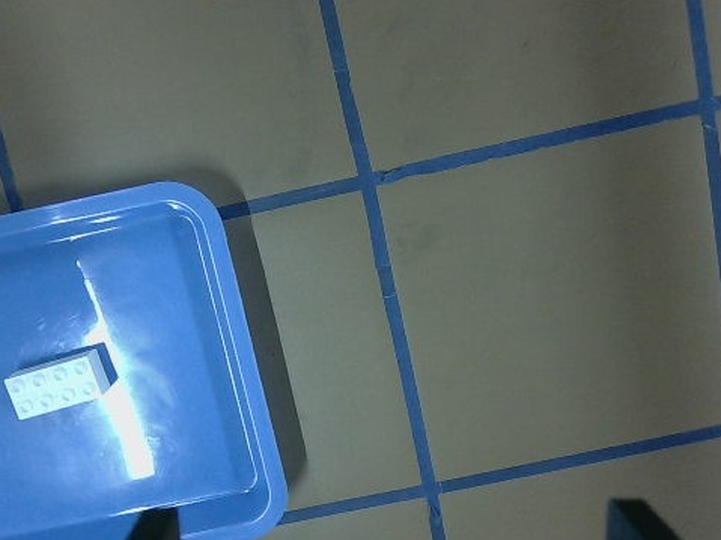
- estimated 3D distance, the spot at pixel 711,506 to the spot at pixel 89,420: 48.0 centimetres
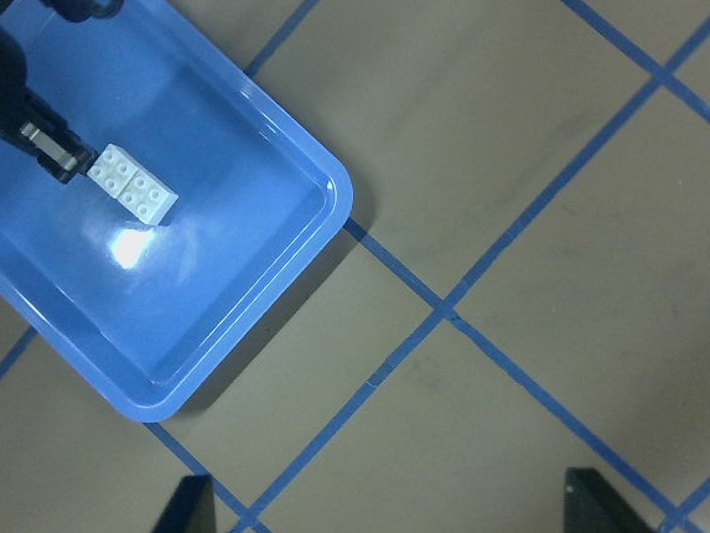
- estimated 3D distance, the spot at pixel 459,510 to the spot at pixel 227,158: 34.0 centimetres
